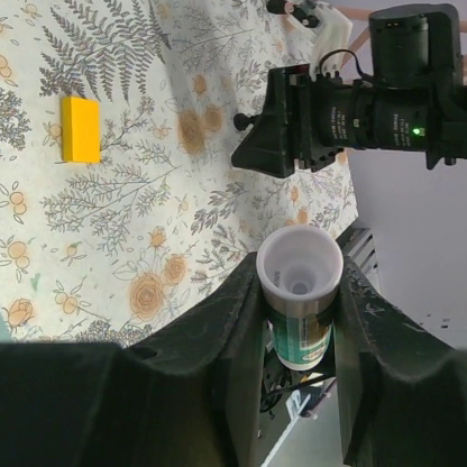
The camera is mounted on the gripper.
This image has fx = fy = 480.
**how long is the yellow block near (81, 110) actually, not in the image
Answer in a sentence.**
The object referred to as the yellow block near (81, 110) is roughly 0.049 m long.

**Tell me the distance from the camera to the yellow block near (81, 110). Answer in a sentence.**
The distance from the camera to the yellow block near (81, 110) is 0.376 m.

